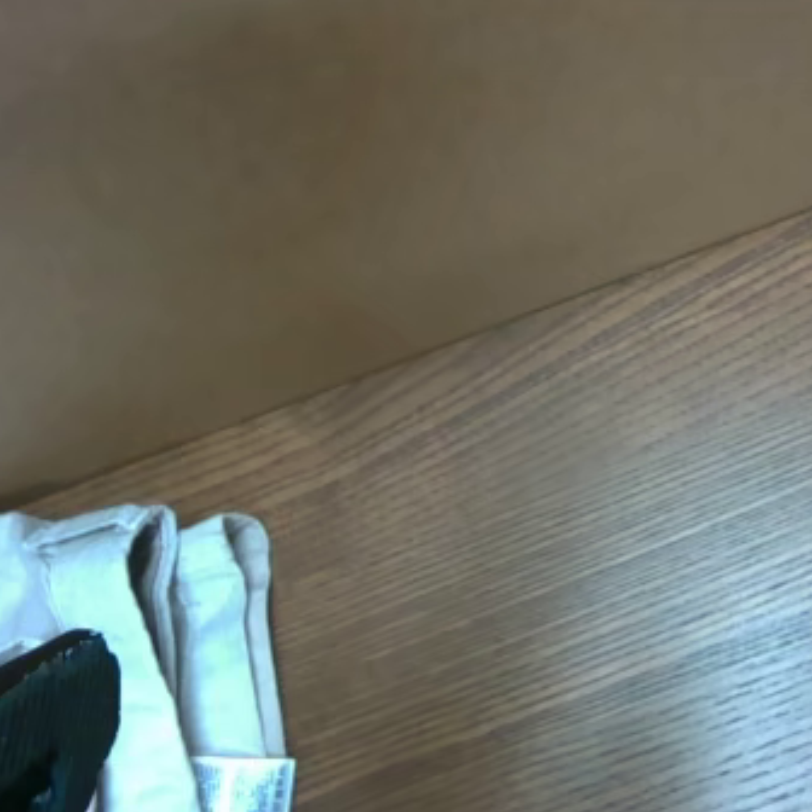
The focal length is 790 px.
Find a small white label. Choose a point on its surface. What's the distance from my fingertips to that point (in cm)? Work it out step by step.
Where the fingertips would meet: at (485, 679), depth ≈ 9.5 cm
Small white label: at (245, 784), depth ≈ 29.6 cm
Ahead = object depth − fingertip depth = 29.6 − 9.5 = 20.1 cm
Right of the fingertips ≈ -9.3 cm
Down from the fingertips ≈ 11.1 cm
Distance = √(ahead² + right² + down²) = √(20.1² + (-9.3)² + 11.1²) = 24.8 cm
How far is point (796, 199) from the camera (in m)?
0.35
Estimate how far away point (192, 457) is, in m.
0.37
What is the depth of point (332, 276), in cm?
28.5
